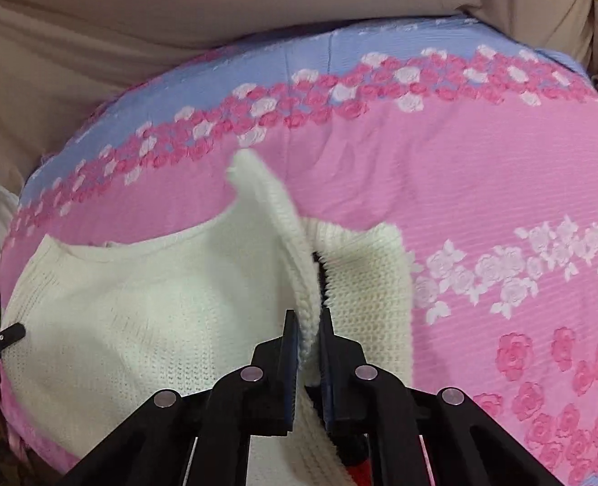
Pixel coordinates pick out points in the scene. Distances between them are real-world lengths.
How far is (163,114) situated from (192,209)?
0.241m

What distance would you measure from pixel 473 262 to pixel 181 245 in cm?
25.6

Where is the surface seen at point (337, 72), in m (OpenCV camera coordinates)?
(0.052, -0.236, 0.336)

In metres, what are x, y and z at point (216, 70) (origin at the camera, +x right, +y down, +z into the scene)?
(-0.153, -0.314, 0.428)

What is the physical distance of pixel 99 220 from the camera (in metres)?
0.341

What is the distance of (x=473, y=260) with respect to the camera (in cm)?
20.0

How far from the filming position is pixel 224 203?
286mm

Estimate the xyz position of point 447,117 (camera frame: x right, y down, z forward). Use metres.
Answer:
(0.168, -0.145, 0.265)

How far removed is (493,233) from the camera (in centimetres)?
20.4

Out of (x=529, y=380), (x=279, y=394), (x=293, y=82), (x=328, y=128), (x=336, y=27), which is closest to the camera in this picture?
(x=279, y=394)

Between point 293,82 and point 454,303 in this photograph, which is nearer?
point 454,303

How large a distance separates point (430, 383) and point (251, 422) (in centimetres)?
16.3

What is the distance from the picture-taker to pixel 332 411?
0.226 feet

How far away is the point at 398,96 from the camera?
291 millimetres

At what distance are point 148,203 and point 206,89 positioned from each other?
0.734 ft

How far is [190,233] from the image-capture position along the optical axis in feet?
0.807

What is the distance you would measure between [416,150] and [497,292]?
0.516ft

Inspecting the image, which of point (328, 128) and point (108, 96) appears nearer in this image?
point (328, 128)

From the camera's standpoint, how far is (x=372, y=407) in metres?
0.066

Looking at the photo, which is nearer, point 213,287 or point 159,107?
point 213,287

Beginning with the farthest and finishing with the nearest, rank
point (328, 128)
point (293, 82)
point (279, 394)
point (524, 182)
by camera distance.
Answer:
point (293, 82), point (328, 128), point (524, 182), point (279, 394)

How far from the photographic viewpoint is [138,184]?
1.132ft

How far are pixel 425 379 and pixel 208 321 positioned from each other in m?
0.172
